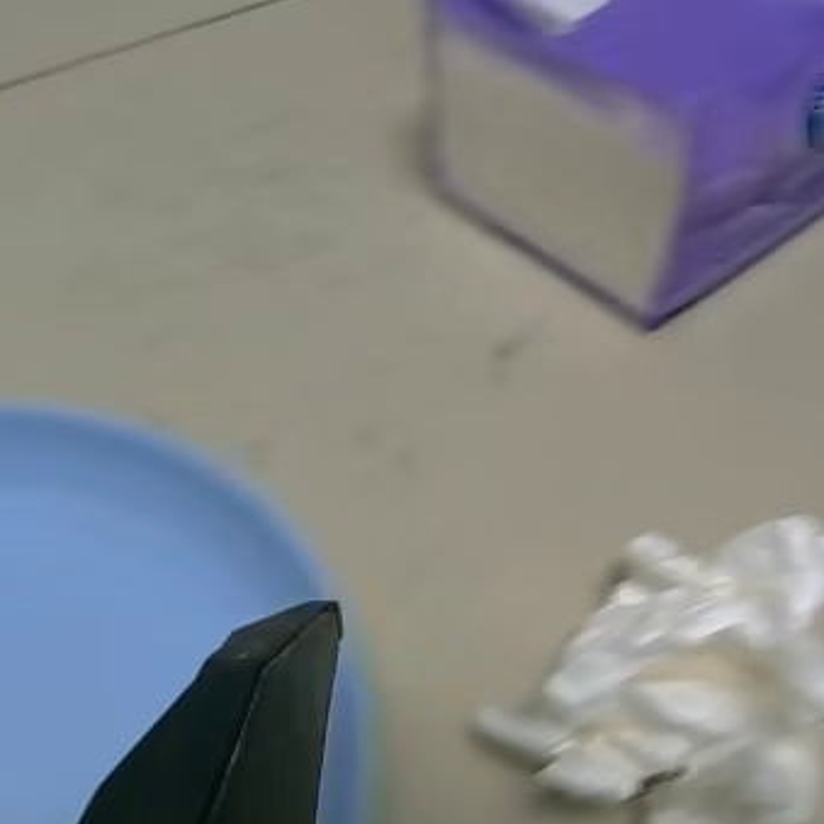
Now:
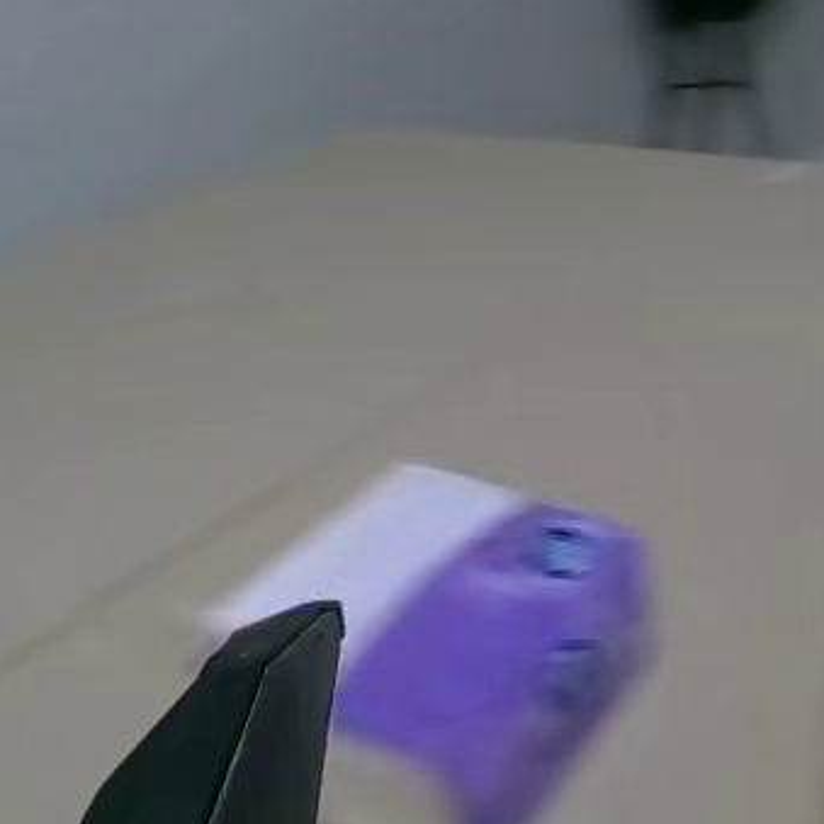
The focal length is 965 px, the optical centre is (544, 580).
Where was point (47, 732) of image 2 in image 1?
[222, 93]
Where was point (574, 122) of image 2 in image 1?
out of view
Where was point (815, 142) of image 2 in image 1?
out of view
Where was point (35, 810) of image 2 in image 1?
[205, 157]
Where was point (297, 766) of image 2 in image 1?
on the gripper
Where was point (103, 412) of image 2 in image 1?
out of view
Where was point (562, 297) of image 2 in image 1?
out of view
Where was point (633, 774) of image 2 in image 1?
out of view
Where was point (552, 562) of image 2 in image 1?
out of view
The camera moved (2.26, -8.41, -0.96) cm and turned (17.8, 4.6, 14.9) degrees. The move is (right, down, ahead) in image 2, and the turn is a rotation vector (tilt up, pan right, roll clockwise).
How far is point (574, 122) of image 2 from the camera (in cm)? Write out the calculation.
In image 1: out of view, so can't triangulate
Depth by eye ~ 213.0 cm
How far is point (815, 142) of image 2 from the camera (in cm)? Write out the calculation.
In image 1: out of view, so can't triangulate
Depth by eye ~ 238.3 cm
